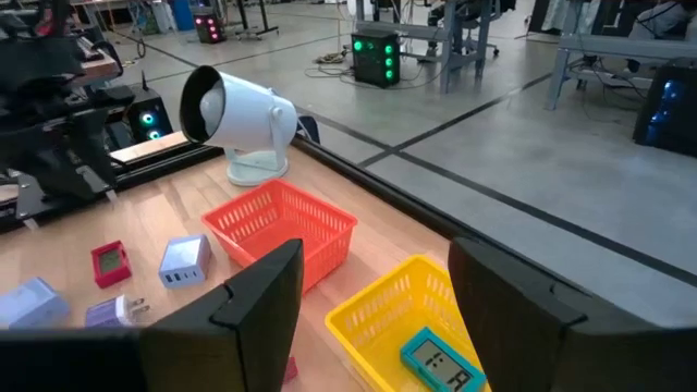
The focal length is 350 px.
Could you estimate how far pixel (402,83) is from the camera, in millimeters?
3648 mm
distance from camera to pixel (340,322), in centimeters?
28.7 cm
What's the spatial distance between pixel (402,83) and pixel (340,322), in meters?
3.631 m
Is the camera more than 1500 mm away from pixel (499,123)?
Yes
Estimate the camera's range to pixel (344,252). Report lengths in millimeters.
403 mm
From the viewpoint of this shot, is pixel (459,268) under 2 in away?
No
